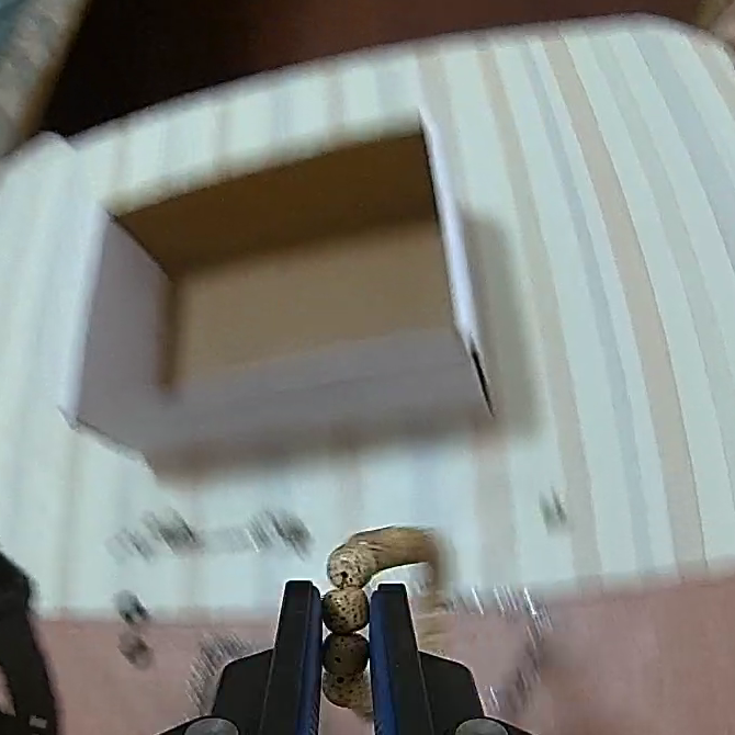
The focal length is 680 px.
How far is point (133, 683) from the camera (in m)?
0.31
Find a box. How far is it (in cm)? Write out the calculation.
Pixel: (290, 300)
Opposite edges: (240, 173), (282, 446)
Size in pixels = sqrt((282 - 240)^2 + (446 - 173)^2) = 276 px
True size ≈ 14.1 cm
Depth = focal length * true size / size in pixels = 680 * 14.1 / 276 = 34.7 cm
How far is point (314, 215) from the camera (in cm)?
35.0
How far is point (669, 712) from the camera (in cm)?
23.6
